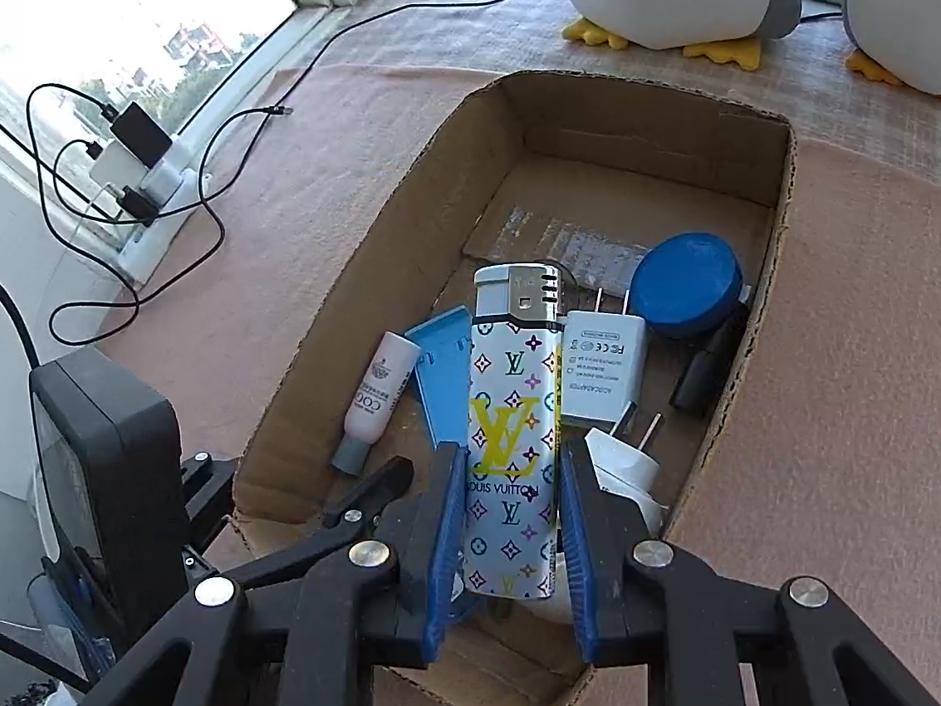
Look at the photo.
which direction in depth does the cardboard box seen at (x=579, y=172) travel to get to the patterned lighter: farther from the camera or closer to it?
closer
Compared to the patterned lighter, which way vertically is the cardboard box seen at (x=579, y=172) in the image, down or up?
up
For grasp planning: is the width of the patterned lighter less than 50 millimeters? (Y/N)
Y
